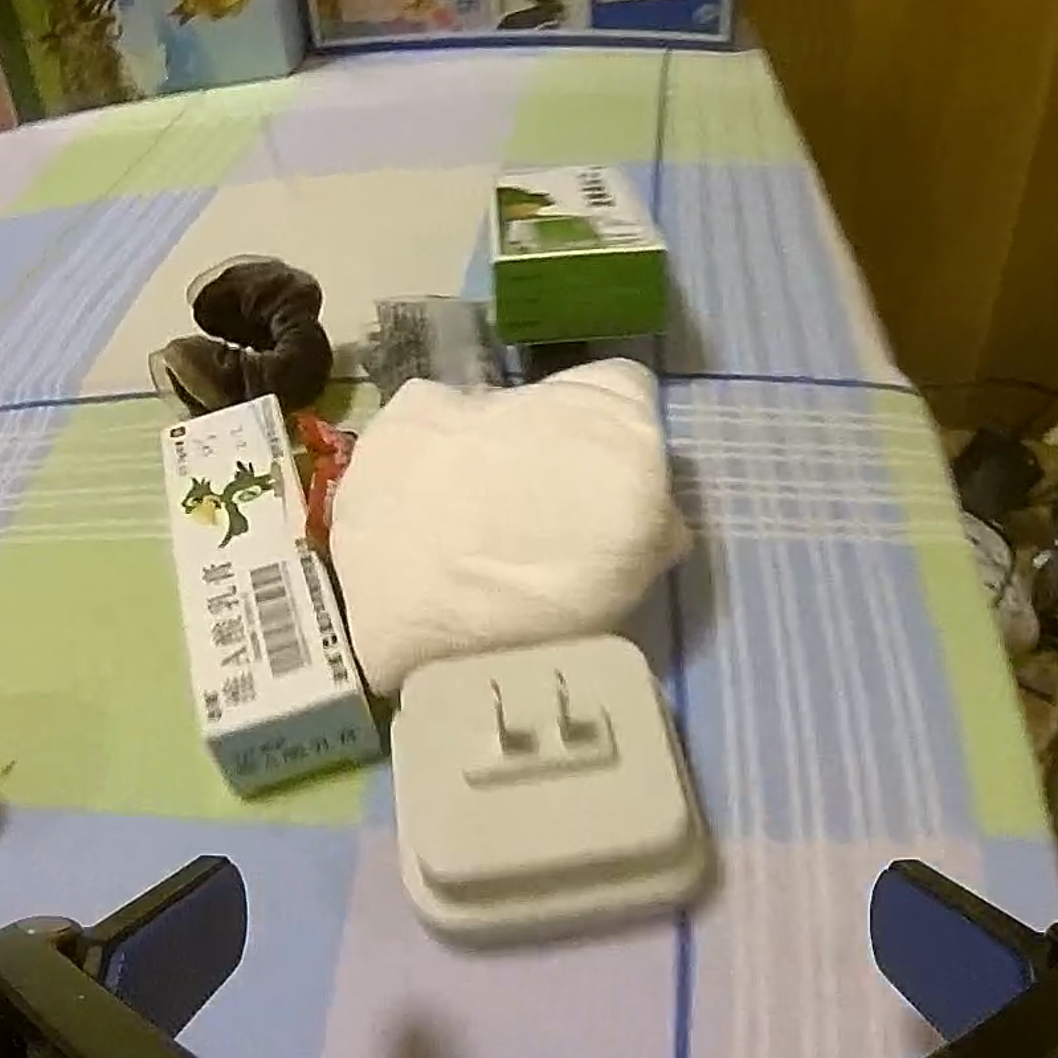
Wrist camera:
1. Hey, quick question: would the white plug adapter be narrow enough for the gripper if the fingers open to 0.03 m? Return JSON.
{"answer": false}
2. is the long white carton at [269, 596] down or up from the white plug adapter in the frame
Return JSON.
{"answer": "up"}
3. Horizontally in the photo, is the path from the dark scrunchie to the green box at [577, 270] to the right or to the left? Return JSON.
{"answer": "right"}
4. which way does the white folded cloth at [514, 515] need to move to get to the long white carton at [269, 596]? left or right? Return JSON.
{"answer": "left"}
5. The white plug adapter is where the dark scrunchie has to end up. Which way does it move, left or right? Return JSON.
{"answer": "right"}
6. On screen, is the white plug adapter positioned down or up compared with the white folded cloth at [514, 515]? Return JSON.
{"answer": "down"}
